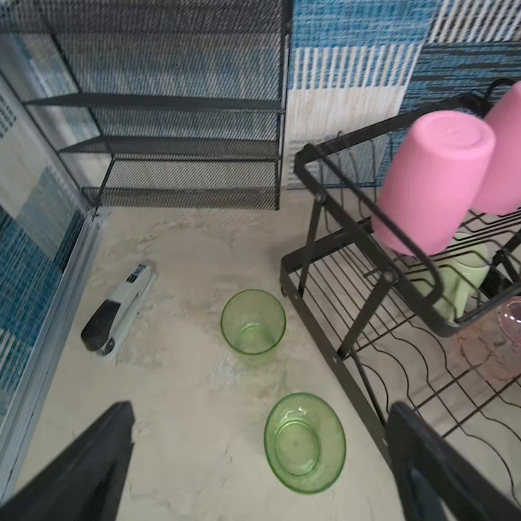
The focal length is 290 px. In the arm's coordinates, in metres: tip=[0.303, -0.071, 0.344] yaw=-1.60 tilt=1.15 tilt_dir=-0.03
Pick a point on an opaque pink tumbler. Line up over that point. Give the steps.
Opaque pink tumbler: at (440, 161)
Spot straight below the gripper: (260, 480)
Offset right in the image ≈ 0.133 m
Offset up in the image ≈ 0.163 m
Image right, in the arm's axes = (cos(yaw), sin(yaw)) = (cos(-1.60), sin(-1.60)) = (-0.029, -1.000)
Image up, in the arm's axes = (-sin(yaw), cos(yaw)) = (1.000, -0.029)
Move = offset right × image right + offset up × image up = 0.133 × (-0.029, -1.000) + 0.163 × (1.000, -0.029) = (0.159, -0.138) m
New position = tip + move = (0.303, -0.071) + (0.159, -0.138) = (0.462, -0.209) m
Distance to move = √(0.159² + (-0.138)²) = 0.211 m
Already lined up (within 0.02 m)? 0.211 ≥ 0.02, so no
